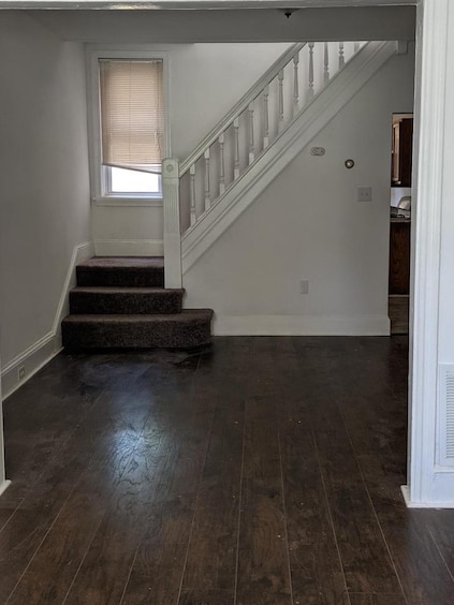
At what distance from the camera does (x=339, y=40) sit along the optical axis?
4.83m

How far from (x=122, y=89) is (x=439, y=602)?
18.4 ft

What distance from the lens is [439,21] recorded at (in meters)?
2.53

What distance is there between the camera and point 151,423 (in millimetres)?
3829

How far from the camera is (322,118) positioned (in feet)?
18.2

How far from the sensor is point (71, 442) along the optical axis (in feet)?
11.7

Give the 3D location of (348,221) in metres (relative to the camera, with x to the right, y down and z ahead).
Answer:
(1.06, -0.71, 5.72)

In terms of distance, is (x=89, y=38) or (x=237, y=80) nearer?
(x=89, y=38)

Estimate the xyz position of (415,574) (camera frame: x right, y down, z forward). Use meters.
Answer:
(0.67, 0.96, 2.40)

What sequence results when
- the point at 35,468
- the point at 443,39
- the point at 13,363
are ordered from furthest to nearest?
the point at 13,363 → the point at 35,468 → the point at 443,39

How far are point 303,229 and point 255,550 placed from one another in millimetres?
3597

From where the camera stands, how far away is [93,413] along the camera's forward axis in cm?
400

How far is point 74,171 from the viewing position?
19.5 ft

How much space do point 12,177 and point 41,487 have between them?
2189 mm

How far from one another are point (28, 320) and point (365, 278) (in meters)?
2.85

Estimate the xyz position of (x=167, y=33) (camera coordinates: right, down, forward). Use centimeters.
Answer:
(-43, -195, 468)

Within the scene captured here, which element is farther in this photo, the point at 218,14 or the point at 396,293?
the point at 396,293

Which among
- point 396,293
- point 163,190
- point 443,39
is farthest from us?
point 396,293

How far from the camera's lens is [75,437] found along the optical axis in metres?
3.65

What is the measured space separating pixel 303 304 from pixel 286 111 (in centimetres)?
188

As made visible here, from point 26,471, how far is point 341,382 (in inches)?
86.8

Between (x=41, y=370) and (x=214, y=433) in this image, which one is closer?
(x=214, y=433)

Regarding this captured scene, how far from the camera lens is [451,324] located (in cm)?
275
